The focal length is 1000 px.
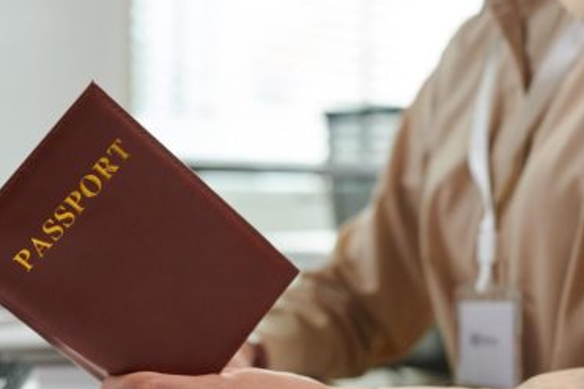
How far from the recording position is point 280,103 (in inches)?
161

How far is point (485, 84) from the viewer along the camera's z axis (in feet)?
3.78

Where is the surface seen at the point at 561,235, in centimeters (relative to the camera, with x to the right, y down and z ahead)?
(25, 4, 97)

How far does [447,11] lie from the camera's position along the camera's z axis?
4.82 metres

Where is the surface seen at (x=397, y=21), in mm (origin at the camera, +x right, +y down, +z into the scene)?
(474, -785, 4579)

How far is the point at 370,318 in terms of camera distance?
1.32 m

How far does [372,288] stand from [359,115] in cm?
109

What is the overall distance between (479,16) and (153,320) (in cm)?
83

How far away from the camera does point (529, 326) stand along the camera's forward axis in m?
1.04

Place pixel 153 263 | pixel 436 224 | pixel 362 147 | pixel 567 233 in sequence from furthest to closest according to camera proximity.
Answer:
pixel 362 147
pixel 436 224
pixel 567 233
pixel 153 263

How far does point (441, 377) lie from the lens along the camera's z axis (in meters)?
1.78

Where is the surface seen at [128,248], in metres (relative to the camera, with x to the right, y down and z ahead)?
(-0.09, 0.03, 0.53)

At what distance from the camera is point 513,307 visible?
3.33ft

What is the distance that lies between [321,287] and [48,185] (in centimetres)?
81

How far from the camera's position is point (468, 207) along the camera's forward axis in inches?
45.4

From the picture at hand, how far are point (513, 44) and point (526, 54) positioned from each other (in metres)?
0.02

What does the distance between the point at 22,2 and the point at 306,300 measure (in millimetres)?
2261

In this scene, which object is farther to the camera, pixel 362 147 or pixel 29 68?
pixel 29 68

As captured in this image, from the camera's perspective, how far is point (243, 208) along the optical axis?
4032 millimetres

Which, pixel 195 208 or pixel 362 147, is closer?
pixel 195 208

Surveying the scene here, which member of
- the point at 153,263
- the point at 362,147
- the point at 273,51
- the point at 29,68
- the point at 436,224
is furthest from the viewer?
the point at 273,51

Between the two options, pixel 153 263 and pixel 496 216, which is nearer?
pixel 153 263

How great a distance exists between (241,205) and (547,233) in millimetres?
3038
